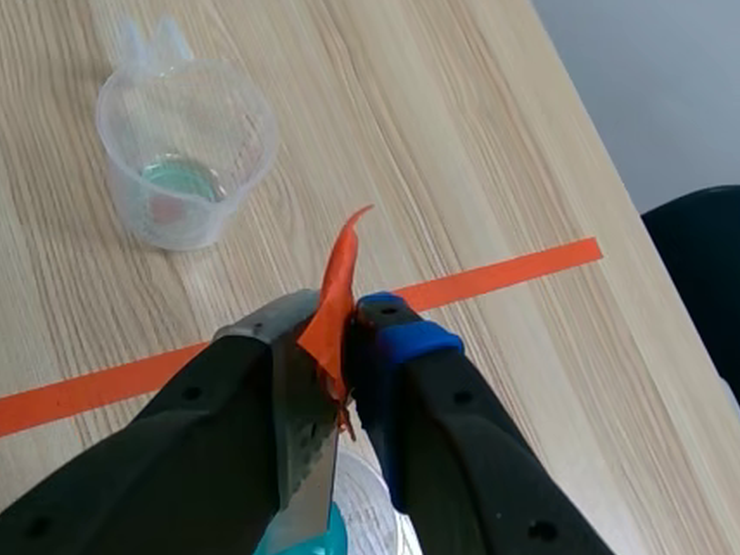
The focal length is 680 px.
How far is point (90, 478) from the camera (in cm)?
7.1
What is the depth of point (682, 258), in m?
0.625
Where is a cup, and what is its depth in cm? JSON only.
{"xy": [185, 125], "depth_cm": 43.7}
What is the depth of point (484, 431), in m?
0.082
